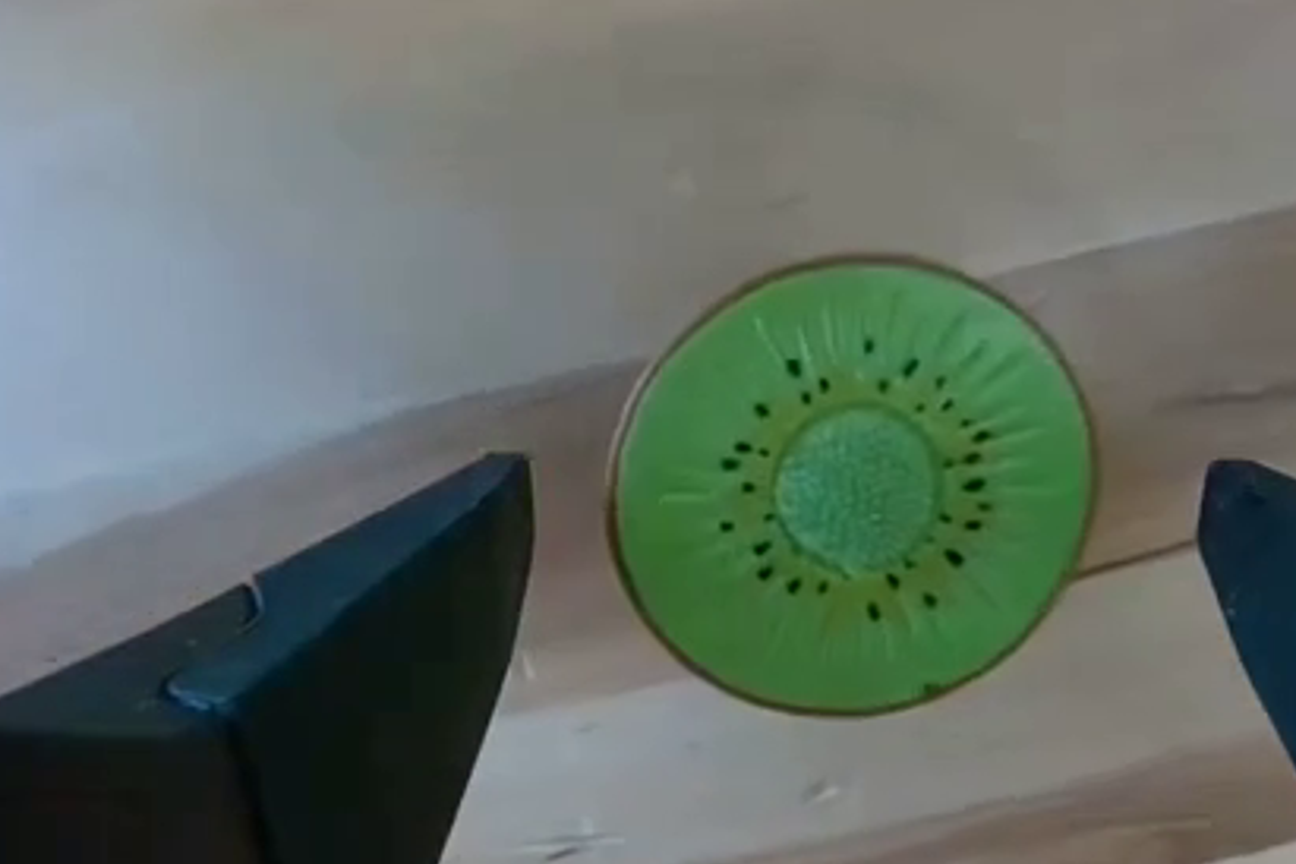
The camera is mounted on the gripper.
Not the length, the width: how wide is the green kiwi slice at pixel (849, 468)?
~0.049 m
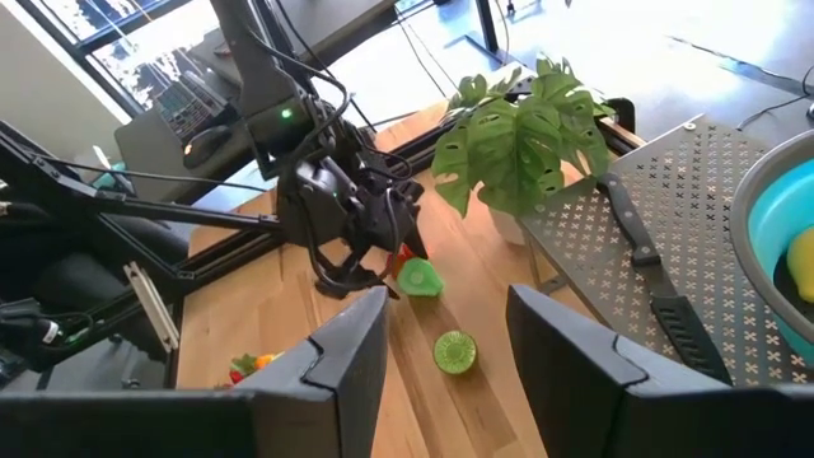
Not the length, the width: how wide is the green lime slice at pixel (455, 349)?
~0.046 m
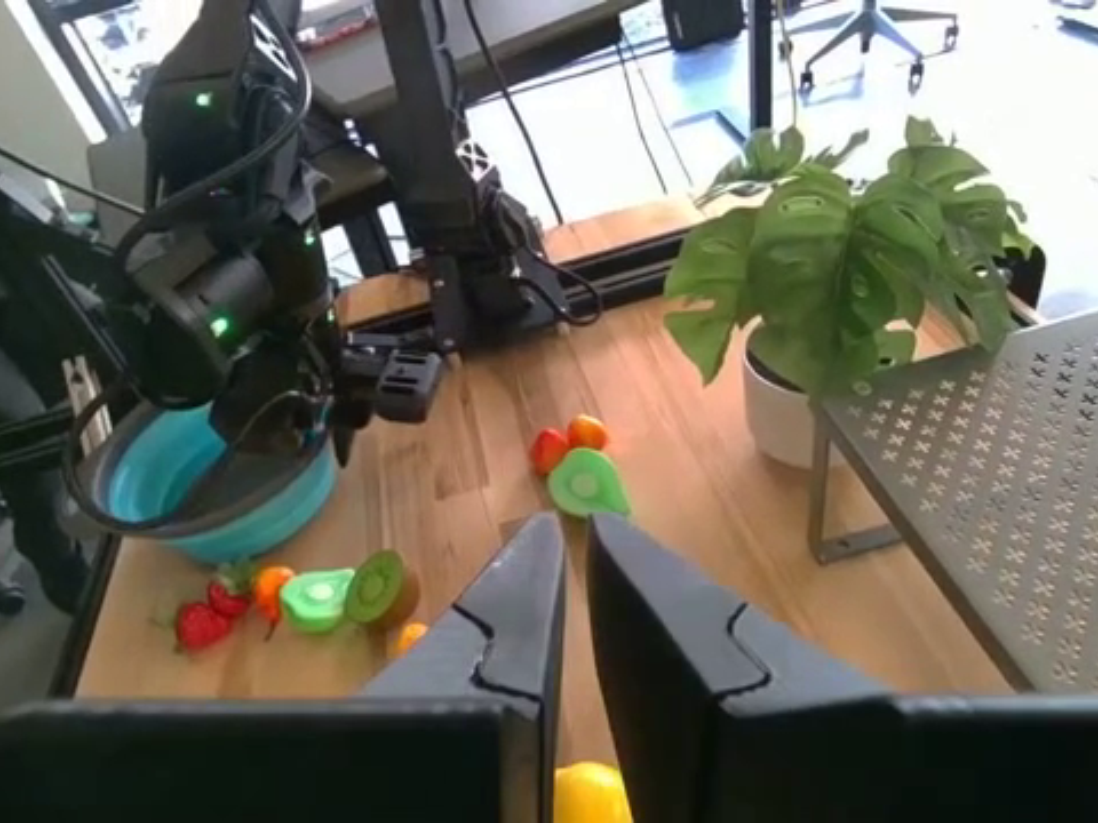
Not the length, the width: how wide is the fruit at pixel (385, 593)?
~0.046 m
